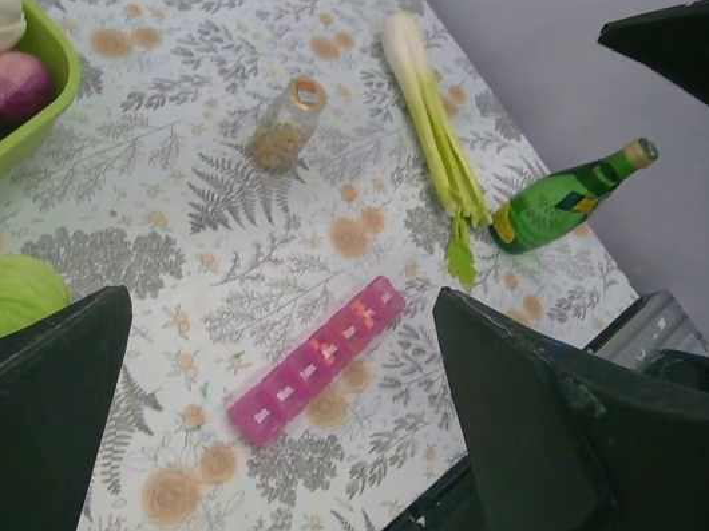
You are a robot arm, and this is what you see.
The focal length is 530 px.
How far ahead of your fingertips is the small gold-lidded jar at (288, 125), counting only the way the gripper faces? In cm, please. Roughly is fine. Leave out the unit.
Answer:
31
